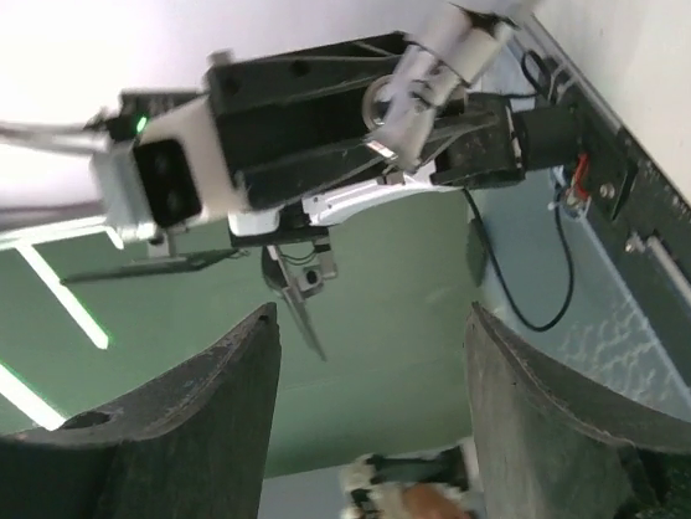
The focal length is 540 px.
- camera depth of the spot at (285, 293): 86.7 cm
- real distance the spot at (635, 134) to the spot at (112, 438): 47.4 cm
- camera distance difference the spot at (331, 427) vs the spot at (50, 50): 146.4 cm
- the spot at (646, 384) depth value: 47.3 cm
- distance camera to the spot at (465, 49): 20.7 cm
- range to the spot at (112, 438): 6.3 cm
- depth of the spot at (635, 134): 43.1 cm
